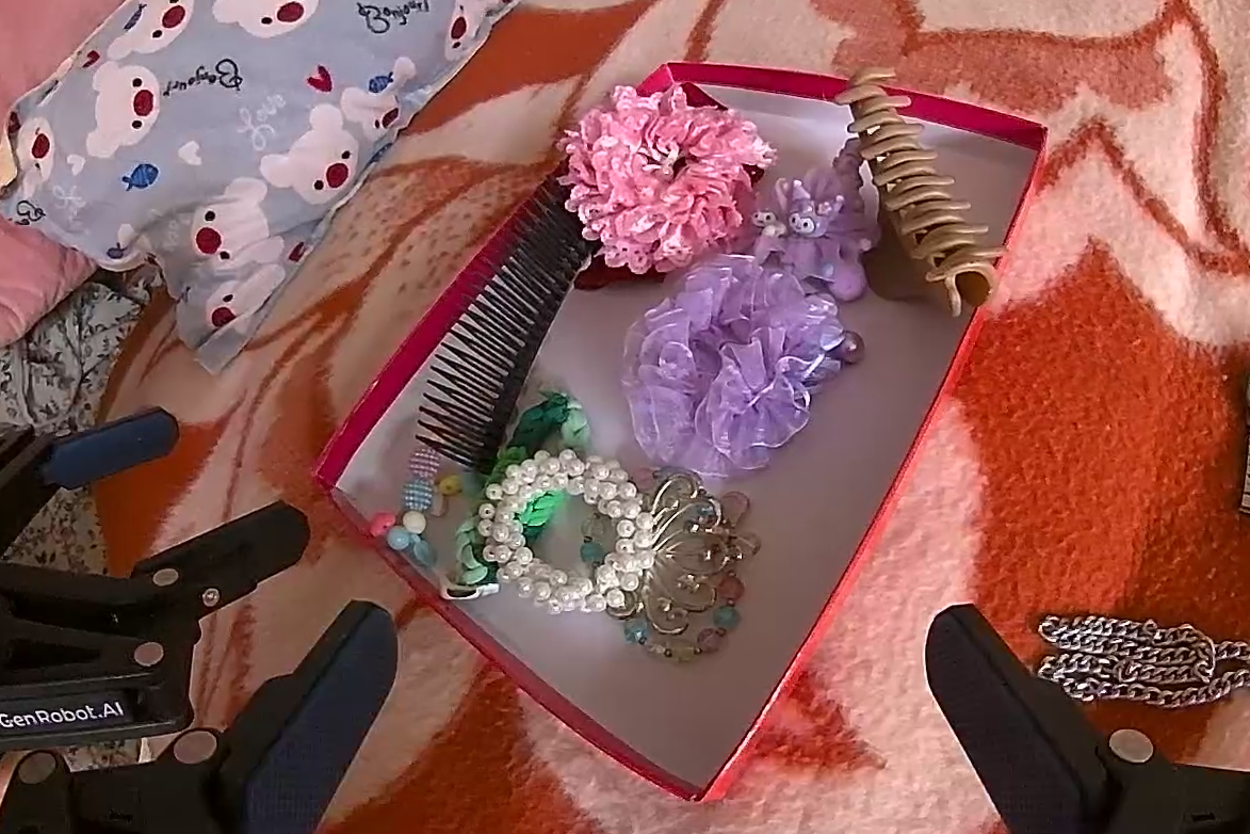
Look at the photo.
**Which direction, right or left, should a viewer glance to move from the silver tiara comb seen at [692, 547] over to the black comb seen at [498, 327] in this picture?**
left

**When the black comb seen at [498, 327] is spotted after the purple scrunchie seen at [729, 366] during a straight side-to-side glance across the photo, toward which side, right or left, is the glance moving?**
left

**A caption banner slides in from one edge of the photo. From which edge, bottom or top, must it come to cover the silver tiara comb seen at [692, 547] before the purple scrunchie seen at [729, 366]?**
bottom

